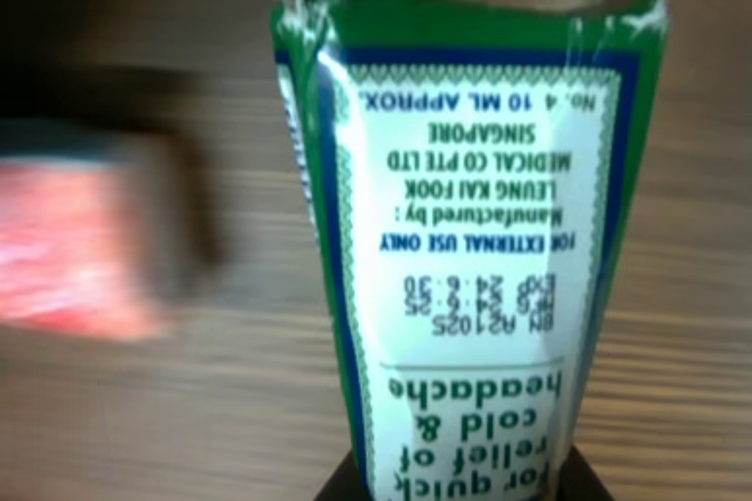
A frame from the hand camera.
Input: How far is the green packet at x=468, y=96 from me, looking through this camera?
Output: About 5.7 cm
Input: What left/right and up/down correction puts the green packet at x=468, y=96 dead ahead of the jaws?
Output: Right by 0.1 cm, then up by 5.7 cm
